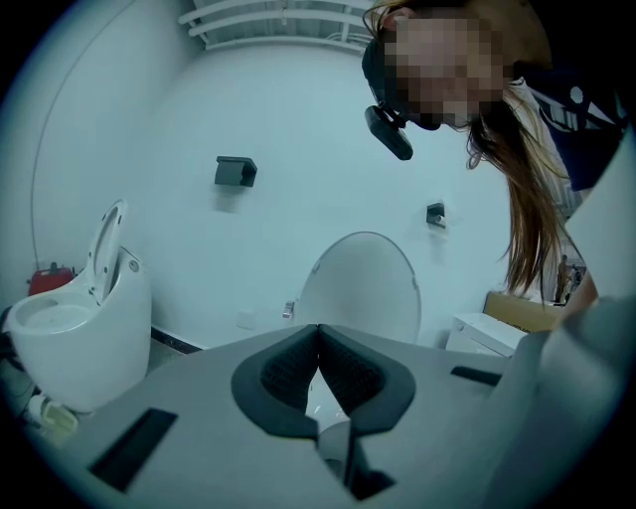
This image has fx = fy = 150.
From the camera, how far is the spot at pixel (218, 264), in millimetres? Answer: 689mm
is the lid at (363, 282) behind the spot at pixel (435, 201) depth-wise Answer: no
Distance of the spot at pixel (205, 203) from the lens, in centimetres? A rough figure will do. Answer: 68cm
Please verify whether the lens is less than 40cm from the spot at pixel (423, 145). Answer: no
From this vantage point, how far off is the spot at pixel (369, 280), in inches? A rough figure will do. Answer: 17in
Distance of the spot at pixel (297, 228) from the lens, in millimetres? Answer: 724mm
